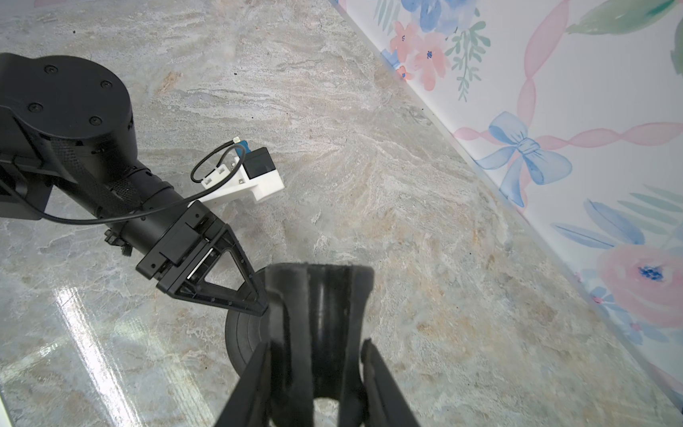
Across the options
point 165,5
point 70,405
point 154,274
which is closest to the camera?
point 154,274

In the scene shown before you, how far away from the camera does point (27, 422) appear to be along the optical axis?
9.74 inches

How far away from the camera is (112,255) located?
314mm

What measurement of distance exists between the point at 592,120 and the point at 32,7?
92.9cm

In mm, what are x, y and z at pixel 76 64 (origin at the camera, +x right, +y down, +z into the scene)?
(-167, -87, 152)

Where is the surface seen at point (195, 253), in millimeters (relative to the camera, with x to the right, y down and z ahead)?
(-117, 30, 206)

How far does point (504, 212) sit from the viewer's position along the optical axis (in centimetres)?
54.3

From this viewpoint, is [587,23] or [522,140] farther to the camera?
[522,140]

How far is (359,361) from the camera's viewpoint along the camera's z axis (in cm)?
8.3

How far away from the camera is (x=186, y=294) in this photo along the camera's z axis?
205 mm

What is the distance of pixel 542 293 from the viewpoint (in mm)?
505

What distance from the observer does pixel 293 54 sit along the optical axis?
0.513 meters

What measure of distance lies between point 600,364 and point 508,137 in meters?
0.387

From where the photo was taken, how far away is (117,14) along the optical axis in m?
0.424

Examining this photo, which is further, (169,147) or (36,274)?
(169,147)

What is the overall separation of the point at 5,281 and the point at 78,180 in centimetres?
23.2

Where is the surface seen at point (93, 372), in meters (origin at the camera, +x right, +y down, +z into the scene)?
(-0.270, 0.161, 0.275)

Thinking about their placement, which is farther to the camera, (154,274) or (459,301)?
(459,301)

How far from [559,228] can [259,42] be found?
656mm

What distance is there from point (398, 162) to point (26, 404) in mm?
557

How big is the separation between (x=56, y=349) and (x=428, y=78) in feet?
2.283

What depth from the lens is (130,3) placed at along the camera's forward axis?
438 mm

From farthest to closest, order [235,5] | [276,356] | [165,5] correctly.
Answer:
1. [235,5]
2. [165,5]
3. [276,356]
